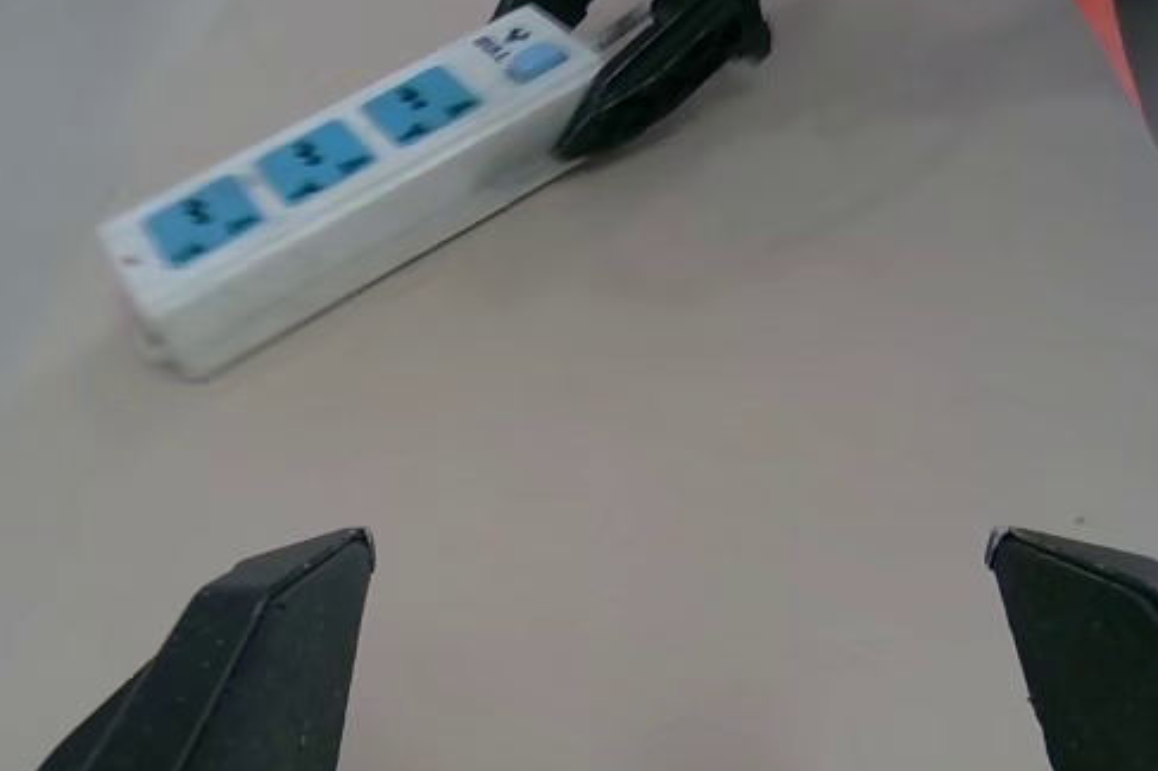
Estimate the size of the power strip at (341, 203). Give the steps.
Actual size ≈ 16.1 cm
Edge pixels: (134, 310), (595, 72)
Size in pixels = √((595 − 134)² + (310 − 72)²) = 519 px
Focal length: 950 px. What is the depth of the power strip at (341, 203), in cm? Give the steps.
Distance = focal length × actual size ÷ size in pixels = 950 × 16.1 ÷ 519 = 29.5 cm
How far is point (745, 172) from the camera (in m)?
0.31
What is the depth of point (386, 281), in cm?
30.9
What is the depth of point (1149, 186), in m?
0.27
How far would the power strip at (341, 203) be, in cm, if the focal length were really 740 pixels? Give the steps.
Distance = focal length × actual size ÷ size in pixels = 740 × 16.1 ÷ 519 = 23.0 cm
